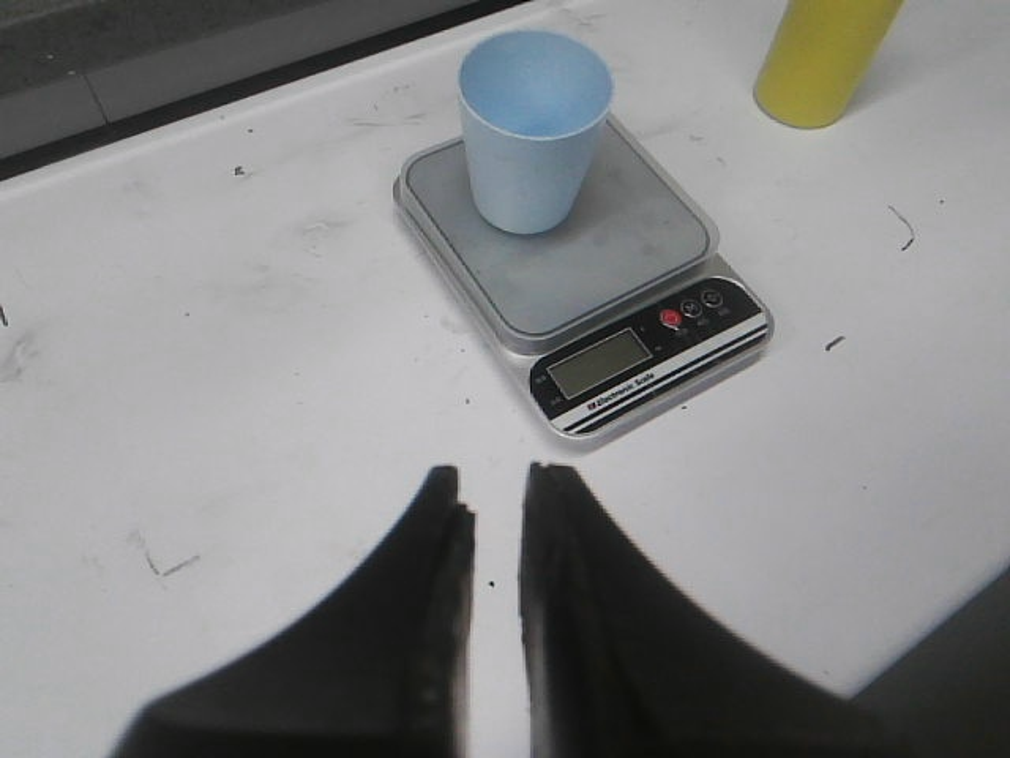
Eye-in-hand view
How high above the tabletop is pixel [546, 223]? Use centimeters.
Its height is 4.9 cm.

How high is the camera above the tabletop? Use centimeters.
The camera is at 36.6 cm.

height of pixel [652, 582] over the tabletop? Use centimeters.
Its height is 28.1 cm.

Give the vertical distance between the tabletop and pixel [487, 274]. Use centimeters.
Its height is 3.7 cm.

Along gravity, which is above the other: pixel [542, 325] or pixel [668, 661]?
It's pixel [668, 661].

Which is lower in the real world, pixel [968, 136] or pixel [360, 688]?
It's pixel [968, 136].

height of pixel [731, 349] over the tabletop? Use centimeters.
It's 1.9 cm up.

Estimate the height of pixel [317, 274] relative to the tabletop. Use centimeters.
Its height is 0.0 cm.

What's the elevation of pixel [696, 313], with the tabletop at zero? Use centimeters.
Its height is 2.1 cm.

